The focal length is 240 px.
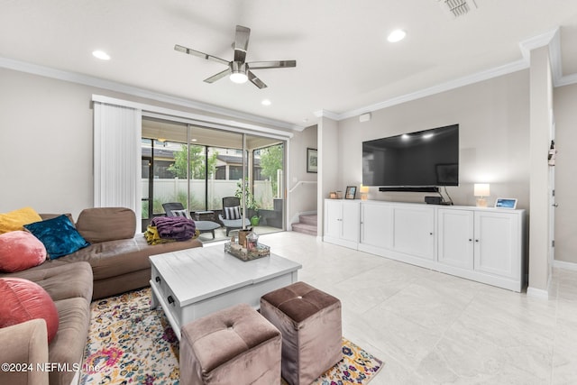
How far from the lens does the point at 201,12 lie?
2.08m

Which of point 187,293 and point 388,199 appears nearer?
point 187,293

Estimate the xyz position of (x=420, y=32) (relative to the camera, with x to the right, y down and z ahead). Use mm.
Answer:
(1318, -1592, 2348)

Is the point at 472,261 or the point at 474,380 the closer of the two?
the point at 474,380

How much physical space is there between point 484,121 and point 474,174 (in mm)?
720

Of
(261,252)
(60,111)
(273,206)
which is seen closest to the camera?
(261,252)

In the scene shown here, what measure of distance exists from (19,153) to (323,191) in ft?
14.9

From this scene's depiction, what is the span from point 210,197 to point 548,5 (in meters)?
4.95

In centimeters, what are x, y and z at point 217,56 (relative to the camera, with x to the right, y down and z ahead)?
(-85, -163, 281)

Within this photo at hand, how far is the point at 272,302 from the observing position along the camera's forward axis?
150 centimetres

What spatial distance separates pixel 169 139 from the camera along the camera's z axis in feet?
14.0

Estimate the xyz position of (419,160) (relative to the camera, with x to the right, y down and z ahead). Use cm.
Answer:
(199, -49, 356)

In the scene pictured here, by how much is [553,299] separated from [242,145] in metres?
5.04

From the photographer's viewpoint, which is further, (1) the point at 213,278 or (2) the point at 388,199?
(2) the point at 388,199

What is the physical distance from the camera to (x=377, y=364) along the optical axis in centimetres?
150

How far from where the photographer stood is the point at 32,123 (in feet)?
10.0

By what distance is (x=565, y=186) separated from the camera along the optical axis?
10.4ft

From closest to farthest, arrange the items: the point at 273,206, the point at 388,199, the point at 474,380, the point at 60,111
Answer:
the point at 474,380, the point at 60,111, the point at 388,199, the point at 273,206

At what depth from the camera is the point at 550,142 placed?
2471 millimetres

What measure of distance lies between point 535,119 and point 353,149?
2723 mm

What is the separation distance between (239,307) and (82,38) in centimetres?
311

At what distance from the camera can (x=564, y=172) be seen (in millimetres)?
3166

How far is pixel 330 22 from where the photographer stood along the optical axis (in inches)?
87.0
